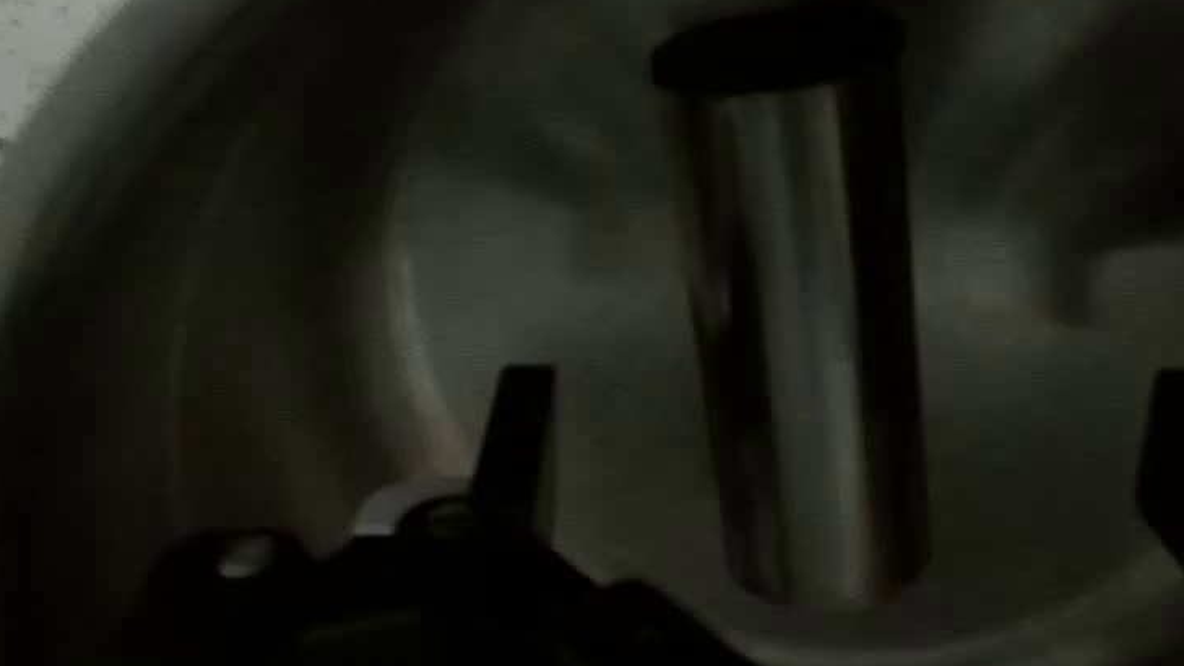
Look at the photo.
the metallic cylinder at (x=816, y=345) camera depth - 160 mm
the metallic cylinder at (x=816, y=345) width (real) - 30 mm
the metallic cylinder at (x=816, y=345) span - 85 mm
